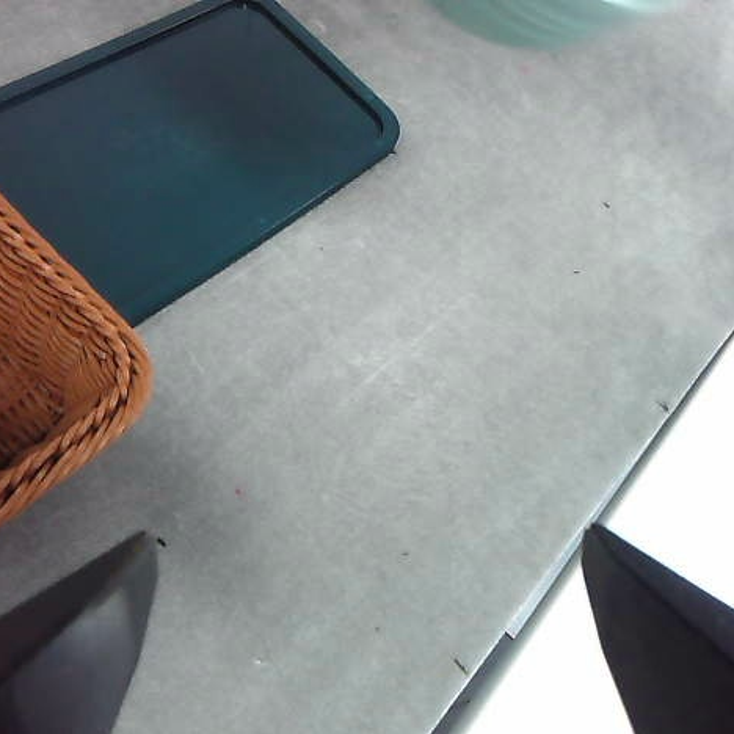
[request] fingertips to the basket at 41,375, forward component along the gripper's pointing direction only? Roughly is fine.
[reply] 22 cm
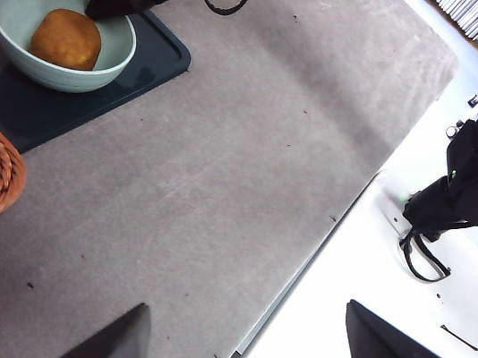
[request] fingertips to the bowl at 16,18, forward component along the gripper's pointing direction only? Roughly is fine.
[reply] 31 cm
